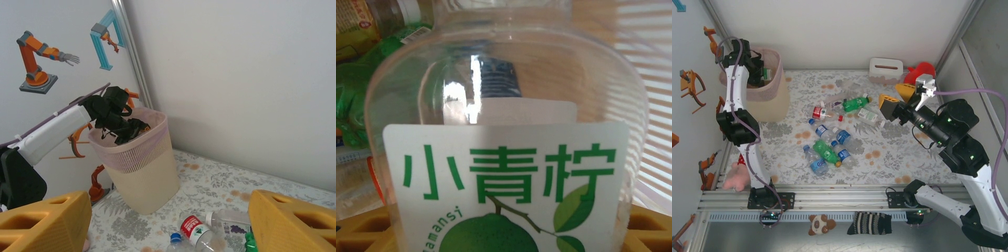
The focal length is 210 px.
The camera is separated from the point at (354, 242) by 5.9 cm.
Comparing how far the point at (359, 70) and the point at (347, 58) are from the camera, the farther is the point at (347, 58).
From the viewpoint of this photo, the point at (366, 56) is 14.8 cm away.
